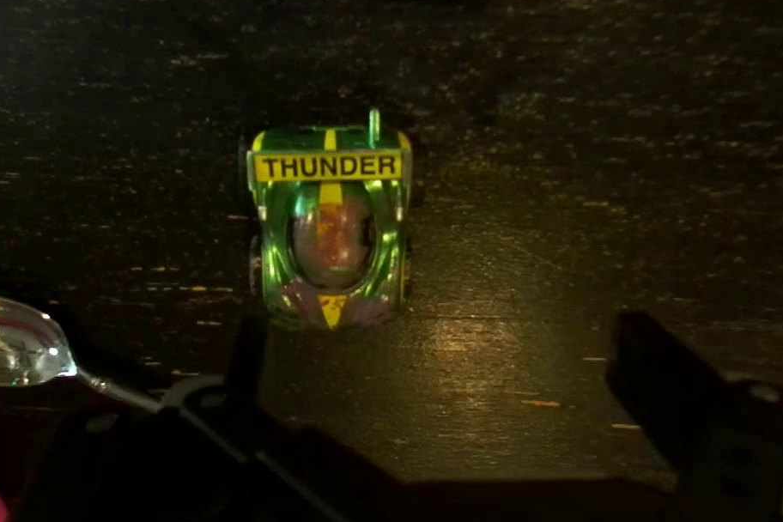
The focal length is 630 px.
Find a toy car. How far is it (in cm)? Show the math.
Position in the image: (327, 172)
Edges: (324, 126), (339, 327)
Apparent size = √((339 - 324)² + (327 - 126)²) = 202 px
Physical size ≈ 7.0 cm
Depth = focal length × physical size / apparent size = 630 × 7.0 / 202 = 21.8 cm
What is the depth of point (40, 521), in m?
0.085
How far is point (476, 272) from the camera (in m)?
0.258
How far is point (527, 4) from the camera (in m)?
0.222
